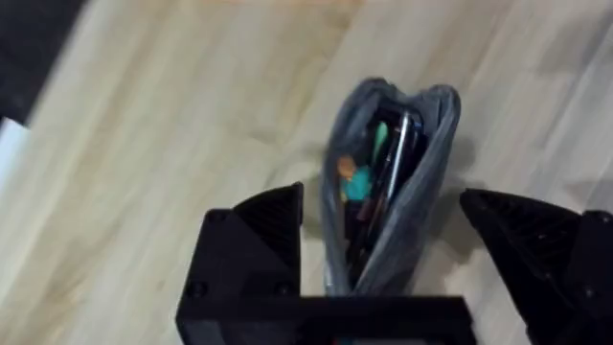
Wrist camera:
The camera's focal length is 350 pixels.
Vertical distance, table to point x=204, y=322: 29.4cm
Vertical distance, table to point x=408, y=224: 7.8cm
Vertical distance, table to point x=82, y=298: 0.0cm
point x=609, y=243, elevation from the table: 24.1cm
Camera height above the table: 37.4cm
